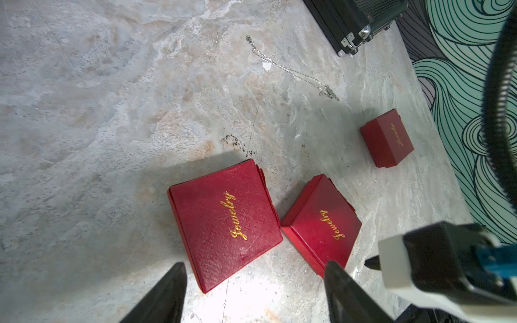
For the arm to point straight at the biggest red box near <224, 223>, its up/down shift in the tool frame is 28 millimeters down.
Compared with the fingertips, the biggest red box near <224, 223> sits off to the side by 28 millimeters left.
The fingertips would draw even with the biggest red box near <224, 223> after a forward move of 59 millimeters.
